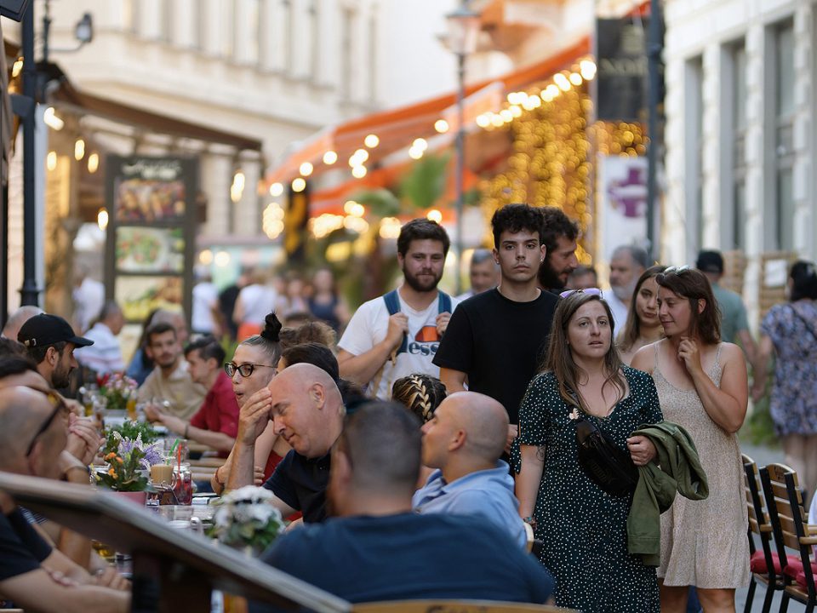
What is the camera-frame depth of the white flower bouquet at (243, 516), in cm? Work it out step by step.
Opposite edges: (211, 527), (285, 527)
Actual size across the view ≈ 19.6 cm
Apparent size = 285 - 211 = 74 px
Focal length ≈ 2870 px
Depth = focal length · actual size / apparent size = 2870 · 19.6 / 74 = 760.2 cm
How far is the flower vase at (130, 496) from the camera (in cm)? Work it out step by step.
Opposite edges: (115, 492), (146, 492)
Actual size across the view ≈ 11.8 cm
Apparent size = 146 - 115 = 31 px
Depth = focal length · actual size / apparent size = 2870 · 11.8 / 31 = 1092.5 cm
